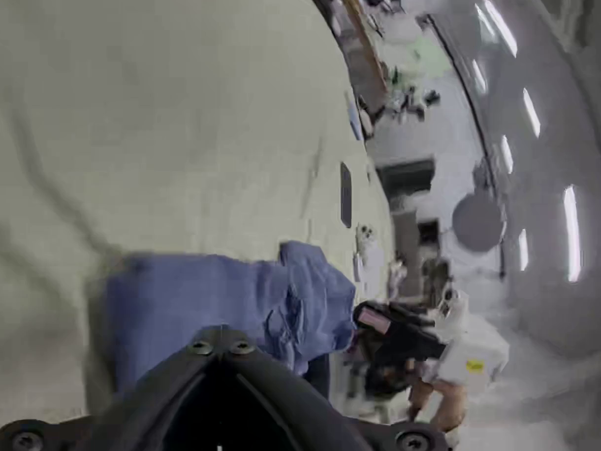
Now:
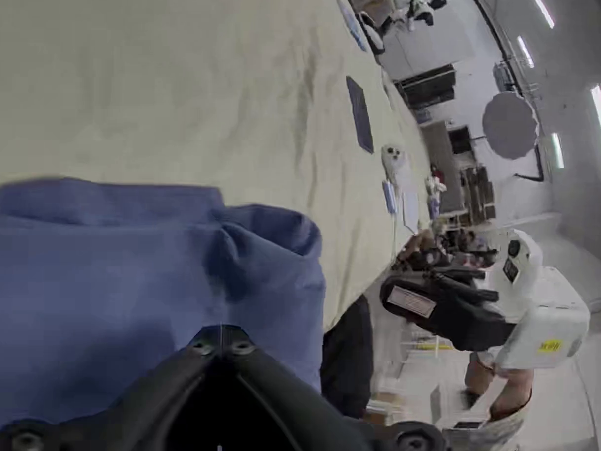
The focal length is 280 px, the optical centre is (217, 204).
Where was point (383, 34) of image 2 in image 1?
[375, 120]
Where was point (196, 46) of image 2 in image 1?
[258, 126]
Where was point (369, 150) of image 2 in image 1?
[348, 226]
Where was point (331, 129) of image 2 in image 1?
[325, 205]
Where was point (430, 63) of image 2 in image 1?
[414, 155]
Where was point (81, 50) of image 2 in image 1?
[199, 112]
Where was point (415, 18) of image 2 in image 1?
[408, 110]
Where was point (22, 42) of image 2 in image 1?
[167, 91]
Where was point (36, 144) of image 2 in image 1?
[170, 172]
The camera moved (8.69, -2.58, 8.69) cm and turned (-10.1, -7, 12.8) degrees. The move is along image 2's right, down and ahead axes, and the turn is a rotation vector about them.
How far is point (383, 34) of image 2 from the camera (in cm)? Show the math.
In image 1: (375, 120)
Lens distortion: too large to triangulate
Depth by eye ≈ 321.1 cm
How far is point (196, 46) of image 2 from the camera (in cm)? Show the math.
In image 1: (258, 126)
Lens distortion: too large to triangulate
Depth by eye ≈ 24.8 cm
